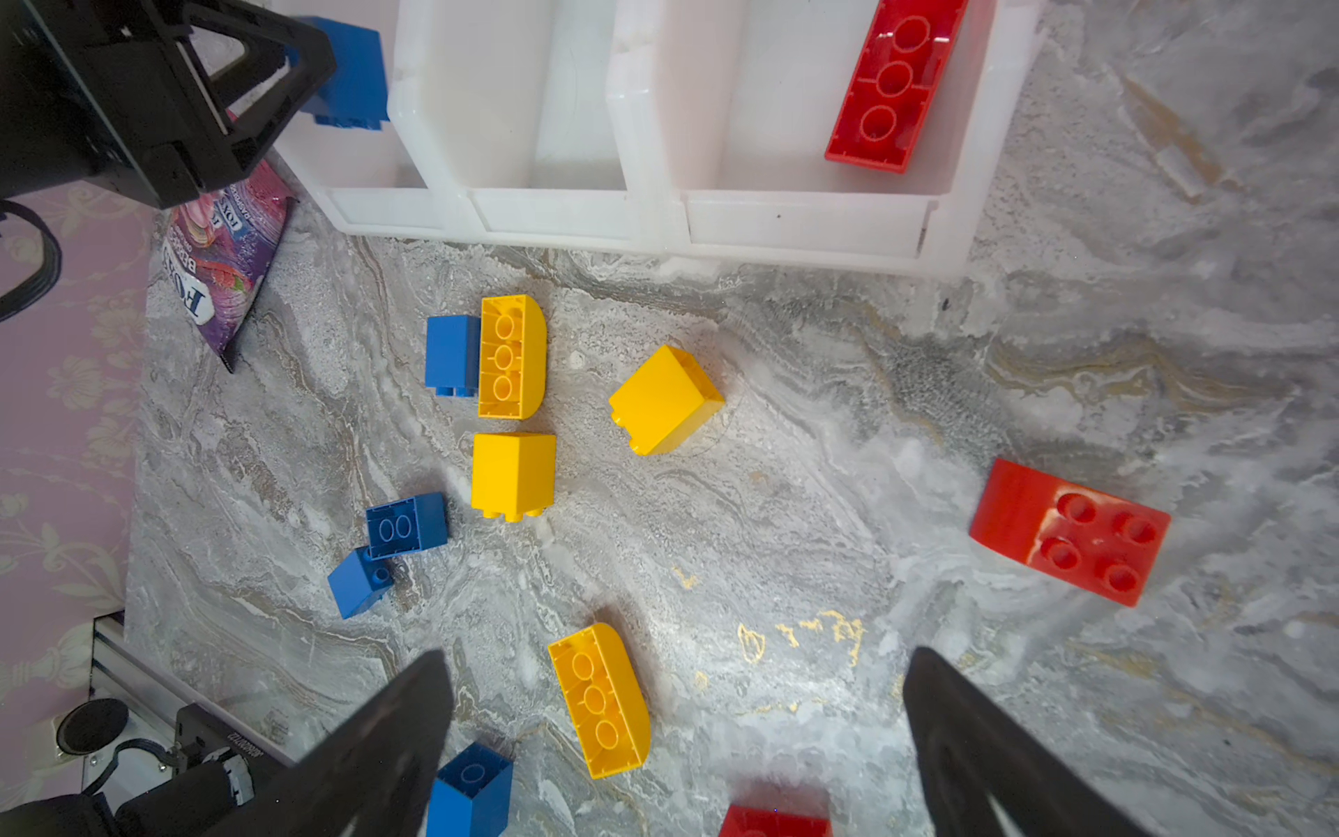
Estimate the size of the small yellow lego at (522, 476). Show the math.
Physical size ≈ 4.4 cm
Opposite edges: (473, 475), (554, 478)
Apparent size = √((554 − 473)² + (478 − 475)²) = 81 px
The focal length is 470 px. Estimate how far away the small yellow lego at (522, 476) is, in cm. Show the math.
Depth = focal length × physical size / apparent size = 470 × 4.4 / 81 = 25.5 cm
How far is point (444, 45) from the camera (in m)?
0.217
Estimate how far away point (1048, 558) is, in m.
0.164
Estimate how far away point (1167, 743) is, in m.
0.168
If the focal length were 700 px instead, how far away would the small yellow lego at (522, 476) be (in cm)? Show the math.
Depth = focal length × physical size / apparent size = 700 × 4.4 / 81 = 38.0 cm
